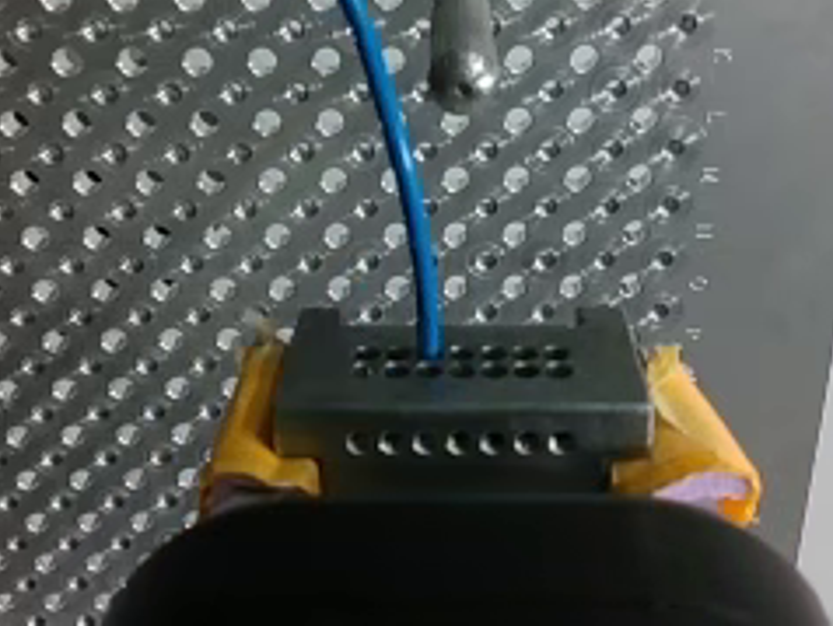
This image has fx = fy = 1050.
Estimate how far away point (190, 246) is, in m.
0.355
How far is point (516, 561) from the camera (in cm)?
7.8
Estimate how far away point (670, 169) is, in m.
0.342
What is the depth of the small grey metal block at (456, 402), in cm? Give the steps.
Real size ~ 4.1 cm
Edge pixels: (278, 402), (649, 402)
Size in the image = 649 - 278 = 371 px
Distance = focal length * real size / size in the image = 1050 * 4.1 / 371 = 11.6 cm
